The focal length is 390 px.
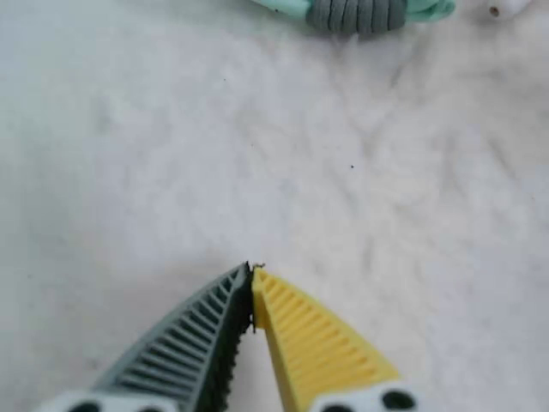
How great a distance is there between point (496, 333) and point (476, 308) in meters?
0.010

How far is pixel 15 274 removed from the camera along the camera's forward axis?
0.509ft

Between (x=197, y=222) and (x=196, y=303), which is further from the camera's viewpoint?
(x=197, y=222)

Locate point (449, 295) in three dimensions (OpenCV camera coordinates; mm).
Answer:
(62, 31, 138)

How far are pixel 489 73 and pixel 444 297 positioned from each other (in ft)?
0.289

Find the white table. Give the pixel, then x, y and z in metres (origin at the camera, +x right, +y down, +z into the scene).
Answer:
(172, 154), at (-0.042, -0.021, 0.158)

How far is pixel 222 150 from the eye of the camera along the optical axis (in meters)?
0.157

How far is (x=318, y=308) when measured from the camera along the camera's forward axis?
0.109 meters

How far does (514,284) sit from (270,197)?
9.2 cm

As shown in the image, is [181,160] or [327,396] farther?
[181,160]

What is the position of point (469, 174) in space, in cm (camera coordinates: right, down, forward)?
(7.2, -1.2, 14.4)

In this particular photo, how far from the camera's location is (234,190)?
0.153m

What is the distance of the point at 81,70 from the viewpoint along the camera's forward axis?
17.0 centimetres

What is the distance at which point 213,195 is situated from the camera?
154mm

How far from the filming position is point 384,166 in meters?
0.149

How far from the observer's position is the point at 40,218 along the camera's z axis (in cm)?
15.9

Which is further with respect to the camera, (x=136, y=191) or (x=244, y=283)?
(x=136, y=191)

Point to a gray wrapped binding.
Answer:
[356, 13]

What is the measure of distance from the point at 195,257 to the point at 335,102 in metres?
0.083
